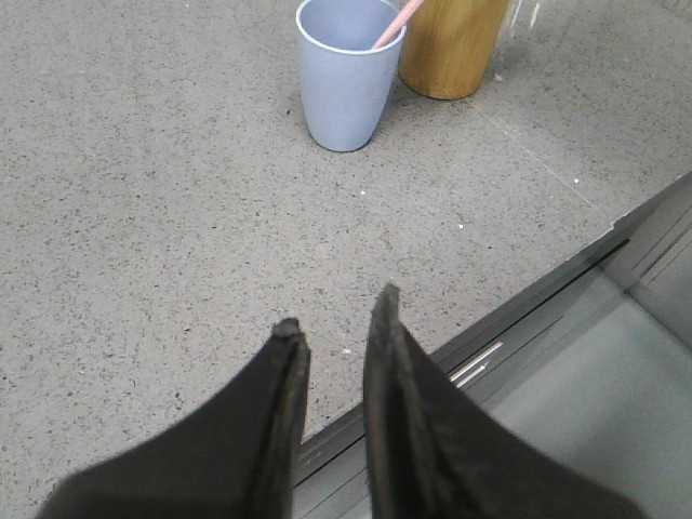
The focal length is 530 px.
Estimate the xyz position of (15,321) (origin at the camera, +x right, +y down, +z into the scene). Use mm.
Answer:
(-208, 54, 336)

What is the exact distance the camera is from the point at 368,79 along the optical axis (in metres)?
0.375

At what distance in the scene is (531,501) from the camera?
6.0cm

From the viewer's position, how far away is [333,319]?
0.353m

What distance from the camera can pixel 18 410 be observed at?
30.4 cm

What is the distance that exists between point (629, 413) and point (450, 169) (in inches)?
45.05

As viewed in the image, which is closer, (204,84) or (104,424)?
(104,424)

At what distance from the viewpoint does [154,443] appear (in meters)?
0.069

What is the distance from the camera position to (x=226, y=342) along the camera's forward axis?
0.338 m

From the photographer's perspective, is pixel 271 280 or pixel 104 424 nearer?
pixel 104 424

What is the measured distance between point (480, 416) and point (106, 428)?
0.283m

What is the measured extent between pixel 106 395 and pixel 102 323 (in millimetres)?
48

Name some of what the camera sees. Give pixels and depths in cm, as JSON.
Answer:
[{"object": "cup", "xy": [346, 81], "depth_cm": 37.3}]

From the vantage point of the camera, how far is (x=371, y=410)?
113 millimetres

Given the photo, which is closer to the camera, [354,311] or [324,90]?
[354,311]

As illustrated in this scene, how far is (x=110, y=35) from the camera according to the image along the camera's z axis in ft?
1.695

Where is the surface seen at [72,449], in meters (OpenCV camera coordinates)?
(-0.151, 0.118, 0.294)

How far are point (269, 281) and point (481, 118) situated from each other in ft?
0.837
